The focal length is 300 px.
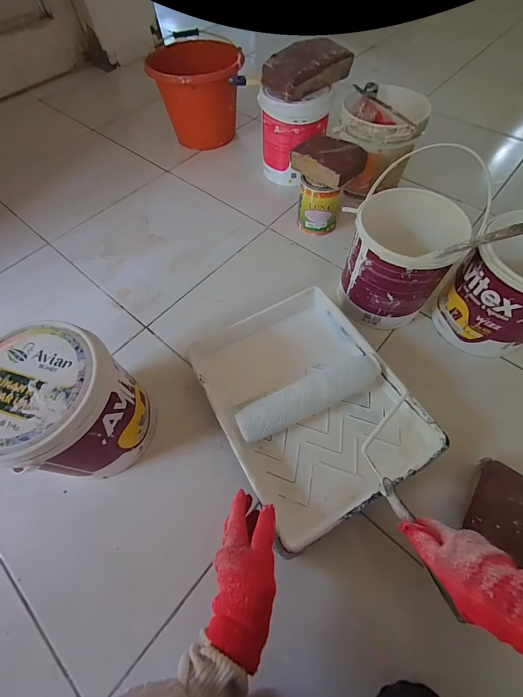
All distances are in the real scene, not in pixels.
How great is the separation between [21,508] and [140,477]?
179 mm

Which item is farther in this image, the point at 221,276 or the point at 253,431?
the point at 221,276

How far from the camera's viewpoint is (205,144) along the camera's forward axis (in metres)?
0.945

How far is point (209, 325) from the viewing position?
648mm

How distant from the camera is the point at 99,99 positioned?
1.228 metres

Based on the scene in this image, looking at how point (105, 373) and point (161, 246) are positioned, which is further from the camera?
point (161, 246)

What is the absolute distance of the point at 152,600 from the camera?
477mm

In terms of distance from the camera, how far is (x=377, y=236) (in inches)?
23.94

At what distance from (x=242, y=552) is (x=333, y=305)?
16.54 inches

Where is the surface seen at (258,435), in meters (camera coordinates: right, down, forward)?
(-0.004, 0.131, 0.451)

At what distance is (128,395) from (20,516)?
27.3 cm

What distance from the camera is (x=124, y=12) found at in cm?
123.8

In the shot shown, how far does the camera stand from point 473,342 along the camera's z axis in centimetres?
55.9

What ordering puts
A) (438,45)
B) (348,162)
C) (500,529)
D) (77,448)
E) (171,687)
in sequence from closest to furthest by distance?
1. (171,687)
2. (77,448)
3. (500,529)
4. (348,162)
5. (438,45)

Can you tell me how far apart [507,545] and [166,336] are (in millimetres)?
638

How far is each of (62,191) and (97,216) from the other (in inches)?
6.55

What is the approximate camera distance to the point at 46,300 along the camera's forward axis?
69.0cm

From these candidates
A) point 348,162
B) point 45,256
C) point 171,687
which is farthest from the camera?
point 45,256

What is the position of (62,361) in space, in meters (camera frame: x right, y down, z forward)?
(-0.244, 0.016, 0.369)

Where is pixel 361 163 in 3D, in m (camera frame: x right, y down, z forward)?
(0.208, -0.383, 0.621)

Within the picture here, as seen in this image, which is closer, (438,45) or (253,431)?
(253,431)

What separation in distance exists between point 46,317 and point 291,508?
649 mm

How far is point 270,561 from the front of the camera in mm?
322
